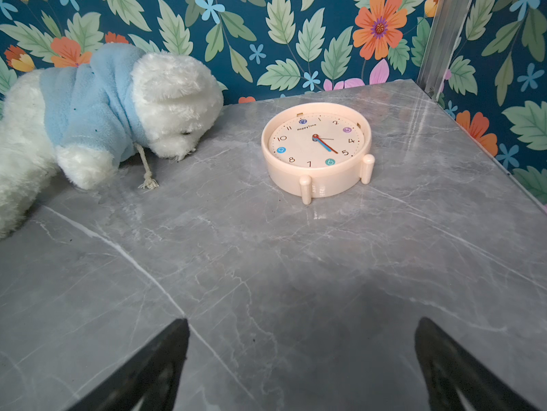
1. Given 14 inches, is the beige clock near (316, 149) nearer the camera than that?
yes
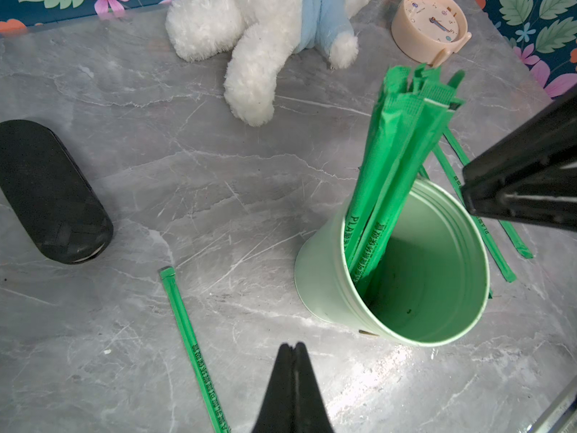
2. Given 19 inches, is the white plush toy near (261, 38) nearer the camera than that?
yes
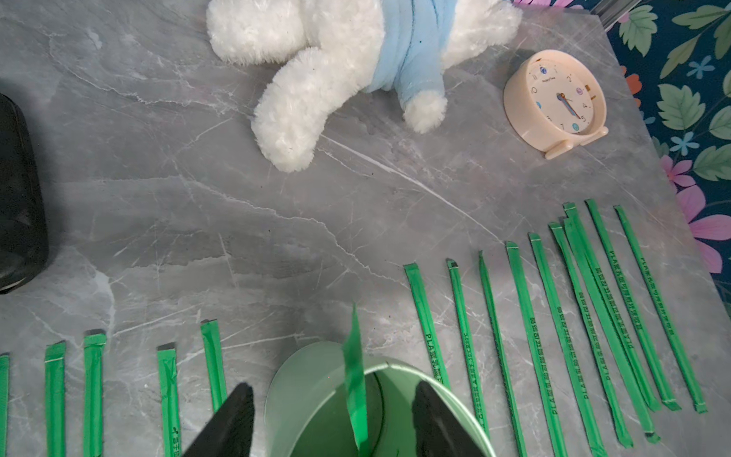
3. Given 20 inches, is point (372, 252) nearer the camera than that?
yes
